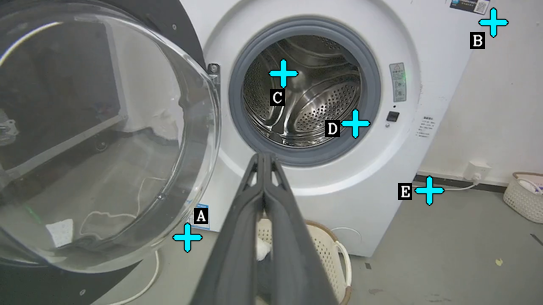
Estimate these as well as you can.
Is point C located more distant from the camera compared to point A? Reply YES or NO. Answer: YES
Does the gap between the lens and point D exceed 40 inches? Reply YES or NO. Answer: NO
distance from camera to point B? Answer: 29.5 inches
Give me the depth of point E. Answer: 41.2 inches
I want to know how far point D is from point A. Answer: 24.6 inches
